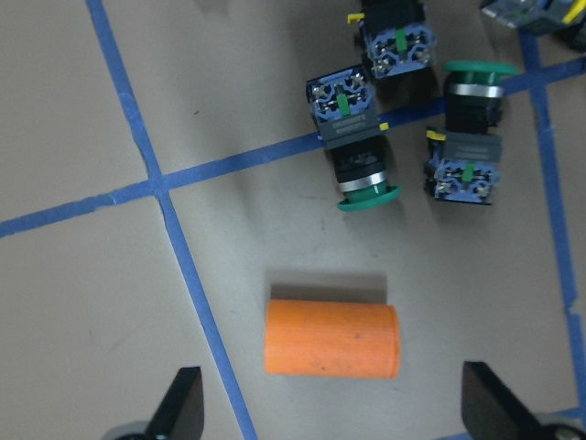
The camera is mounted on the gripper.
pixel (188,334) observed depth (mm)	298
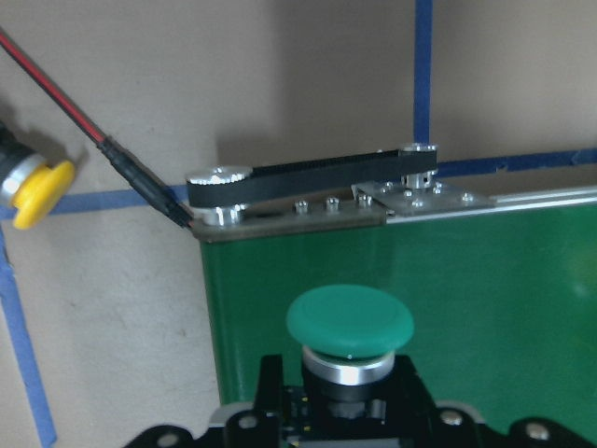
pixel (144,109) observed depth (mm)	222
